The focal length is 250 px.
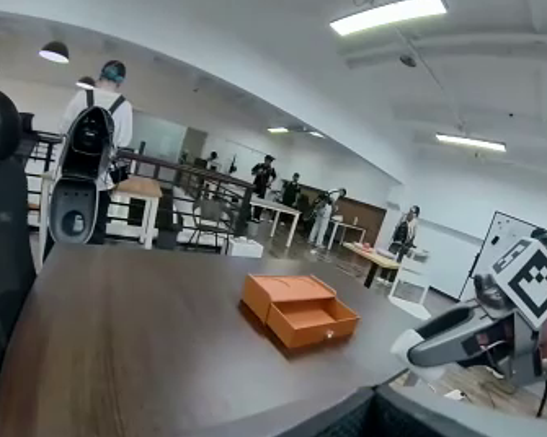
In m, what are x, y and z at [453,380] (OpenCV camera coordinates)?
(1.507, 1.443, 1.465)

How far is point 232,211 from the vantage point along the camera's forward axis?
378.3cm

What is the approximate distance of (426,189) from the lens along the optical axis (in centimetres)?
490.7

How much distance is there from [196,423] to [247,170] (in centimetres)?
610.9

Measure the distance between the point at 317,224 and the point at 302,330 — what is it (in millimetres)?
4993

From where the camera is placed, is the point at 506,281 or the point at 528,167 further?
the point at 528,167

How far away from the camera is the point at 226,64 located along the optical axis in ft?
11.123

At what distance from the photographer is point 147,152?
571.8 cm

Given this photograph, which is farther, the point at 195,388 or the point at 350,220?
the point at 350,220

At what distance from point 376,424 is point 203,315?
1.903 ft

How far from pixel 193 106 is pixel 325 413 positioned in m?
6.426

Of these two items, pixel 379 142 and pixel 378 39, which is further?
pixel 379 142

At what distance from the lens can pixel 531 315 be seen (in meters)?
0.132

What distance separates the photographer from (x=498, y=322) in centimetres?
16.1

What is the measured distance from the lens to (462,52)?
2214 mm

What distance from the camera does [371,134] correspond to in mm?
4822

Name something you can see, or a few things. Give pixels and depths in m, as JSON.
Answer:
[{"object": "box", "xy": [301, 312], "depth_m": 0.709}]

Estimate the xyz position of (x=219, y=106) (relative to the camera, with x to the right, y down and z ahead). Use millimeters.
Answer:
(-1310, -2544, 5883)
